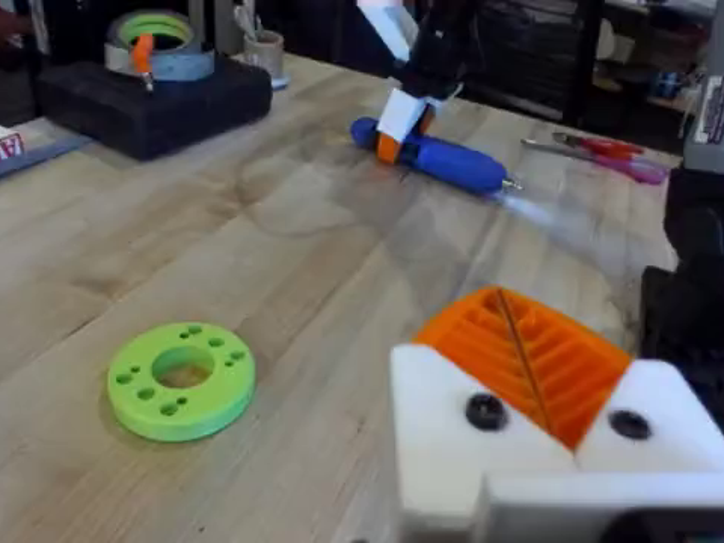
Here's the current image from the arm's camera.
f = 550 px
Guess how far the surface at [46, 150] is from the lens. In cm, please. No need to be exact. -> 60 cm.
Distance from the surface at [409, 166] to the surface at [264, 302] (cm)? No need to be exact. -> 32 cm.
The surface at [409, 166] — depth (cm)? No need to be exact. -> 69 cm.
